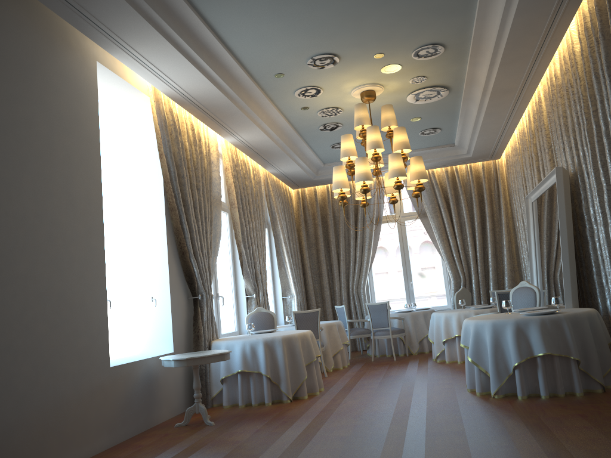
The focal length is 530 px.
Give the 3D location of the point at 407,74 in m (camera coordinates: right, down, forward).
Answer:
(1.47, -2.23, 7.61)

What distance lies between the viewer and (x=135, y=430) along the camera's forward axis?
18.5 feet

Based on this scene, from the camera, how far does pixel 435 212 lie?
12.3 m

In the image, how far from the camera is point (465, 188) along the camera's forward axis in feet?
41.0

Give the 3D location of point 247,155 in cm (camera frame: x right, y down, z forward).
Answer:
(-108, -138, 992)

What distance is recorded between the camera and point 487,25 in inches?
248

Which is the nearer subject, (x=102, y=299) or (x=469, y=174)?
(x=102, y=299)

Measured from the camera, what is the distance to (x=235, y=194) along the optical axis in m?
9.36

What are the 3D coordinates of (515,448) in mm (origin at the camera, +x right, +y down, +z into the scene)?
(1545, 1620, 3899)

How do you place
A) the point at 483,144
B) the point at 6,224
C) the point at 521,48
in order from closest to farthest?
the point at 6,224
the point at 521,48
the point at 483,144

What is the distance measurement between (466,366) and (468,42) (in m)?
4.07

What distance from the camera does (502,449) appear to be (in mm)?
3904

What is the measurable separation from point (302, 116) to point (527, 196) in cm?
396

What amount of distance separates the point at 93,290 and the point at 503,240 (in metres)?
9.37

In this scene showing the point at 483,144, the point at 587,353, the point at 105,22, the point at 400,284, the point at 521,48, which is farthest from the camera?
the point at 400,284

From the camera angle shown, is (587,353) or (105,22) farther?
(587,353)

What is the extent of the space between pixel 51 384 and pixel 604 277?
20.0 ft

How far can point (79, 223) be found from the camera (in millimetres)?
5153

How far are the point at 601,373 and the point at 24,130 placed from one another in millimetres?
6064

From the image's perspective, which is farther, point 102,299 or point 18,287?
point 102,299

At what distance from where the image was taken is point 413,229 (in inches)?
757

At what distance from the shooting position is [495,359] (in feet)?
18.9

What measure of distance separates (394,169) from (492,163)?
607cm
